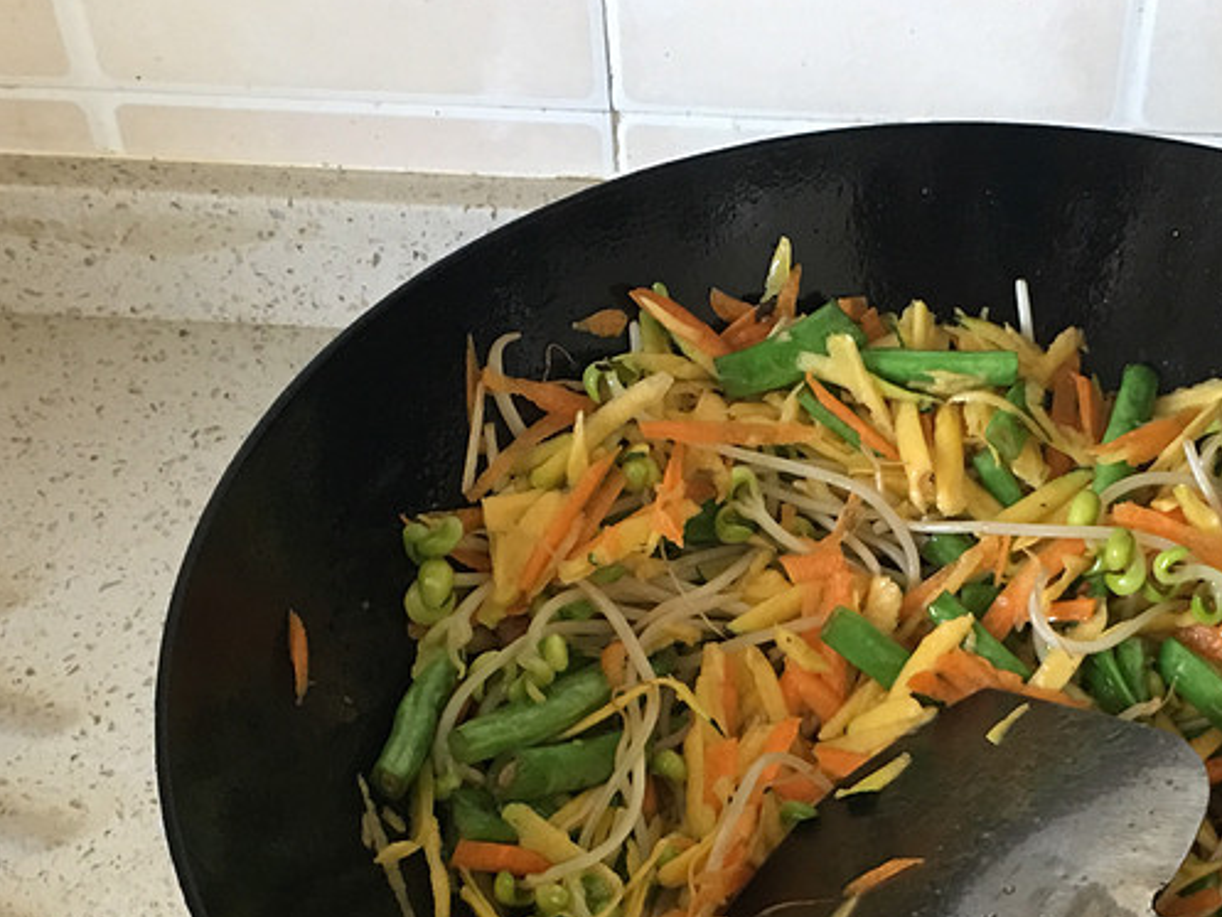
depth at the shredded carrot at (731, 433) - 61.1 centimeters
the stir-fried vegetables depth estimate - 59.3 centimeters
the point at (849, 28) distance from lens - 65.7 centimeters
depth reading for the point at (721, 598) - 60.7 centimeters
the point at (965, 367) range from camera - 60.6 centimeters
the point at (114, 136) z distance from camera - 68.8 centimeters
